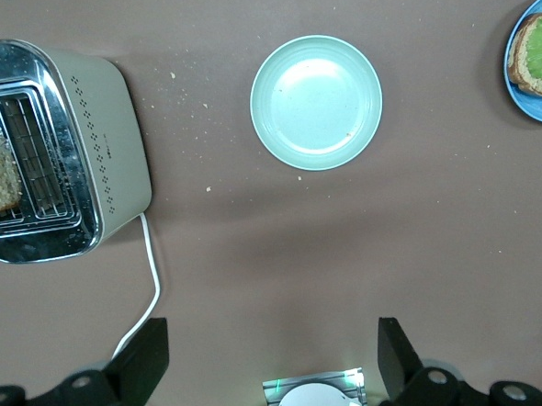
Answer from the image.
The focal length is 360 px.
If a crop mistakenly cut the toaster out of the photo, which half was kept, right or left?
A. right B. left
A
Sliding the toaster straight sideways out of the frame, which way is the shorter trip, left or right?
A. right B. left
B
